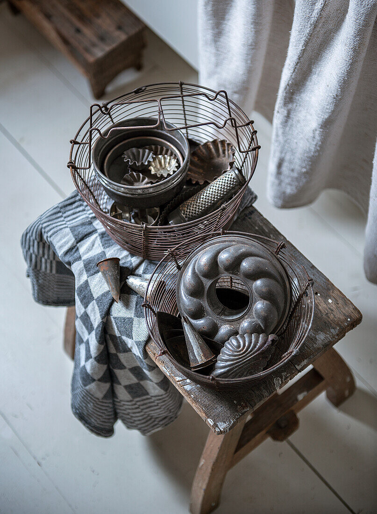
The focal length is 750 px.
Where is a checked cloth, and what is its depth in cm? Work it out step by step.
Pixel: (101, 319)
Opposite edges: (58, 204), (144, 434)
Span in pixels = √((144 - 58)² + (434 - 204)²) = 246 px
Real span ≈ 45.2 cm
Distance from the camera = focal length · real span / span in pixels = 750 · 45.2 / 246 = 137.8 cm
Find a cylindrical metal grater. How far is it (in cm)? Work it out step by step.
Pixel: (208, 198)
Opposite edges: (169, 224), (241, 175)
Span in pixels = √((241 - 169)² + (224 - 175)²) = 87 px
Real span ≈ 14.8 cm
Distance from the camera = focal length · real span / span in pixels = 750 · 14.8 / 87 = 127.6 cm
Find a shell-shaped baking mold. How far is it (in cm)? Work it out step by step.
Pixel: (244, 355)
Opposite edges: (211, 373), (278, 338)
Span in pixels = √((278 - 211)² + (373 - 338)²) = 76 px
Real span ≈ 11.0 cm
Distance from the camera = focal length · real span / span in pixels = 750 · 11.0 / 76 = 108.6 cm
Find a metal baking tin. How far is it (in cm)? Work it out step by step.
Pixel: (231, 276)
Opposite edges: (177, 281), (290, 296)
Span in pixels = √((290 - 177)² + (296 - 281)²) = 114 px
Real span ≈ 17.3 cm
Distance from the camera = focal length · real span / span in pixels = 750 · 17.3 / 114 = 113.8 cm
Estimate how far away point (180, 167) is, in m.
1.234
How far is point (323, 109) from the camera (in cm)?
148.1
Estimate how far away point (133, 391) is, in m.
1.414
